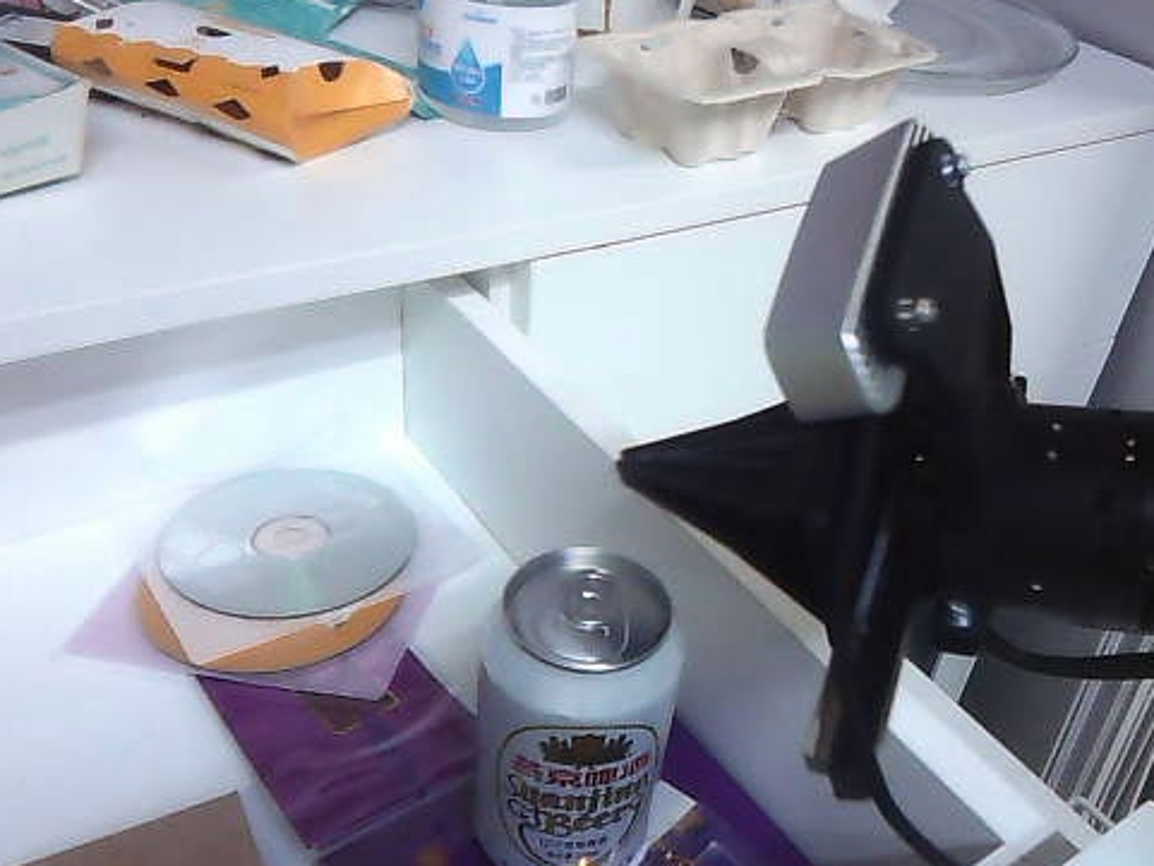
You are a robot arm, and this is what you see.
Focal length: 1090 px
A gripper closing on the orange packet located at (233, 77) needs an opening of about 5.3 centimeters.
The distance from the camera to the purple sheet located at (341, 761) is 43.5 centimeters.
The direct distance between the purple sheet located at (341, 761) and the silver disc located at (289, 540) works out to 14.7 centimeters.
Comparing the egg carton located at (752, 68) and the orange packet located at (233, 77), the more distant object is the egg carton.
